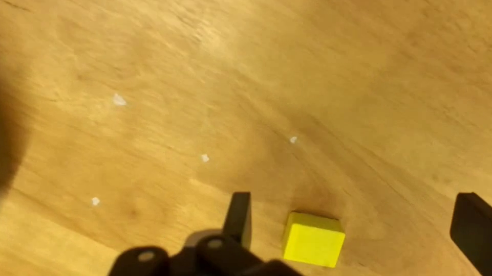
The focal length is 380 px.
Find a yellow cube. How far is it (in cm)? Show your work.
Location: (313, 240)
Edges: (284, 234), (342, 244)
Size in the image = √((342 - 284)² + (244 - 234)²) = 59 px
True size ≈ 3.9 cm
Distance from the camera = focal length · true size / size in the image = 380 · 3.9 / 59 = 25.1 cm
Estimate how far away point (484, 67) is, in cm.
23.2
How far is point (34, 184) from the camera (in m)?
0.246
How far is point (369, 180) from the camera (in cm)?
25.6
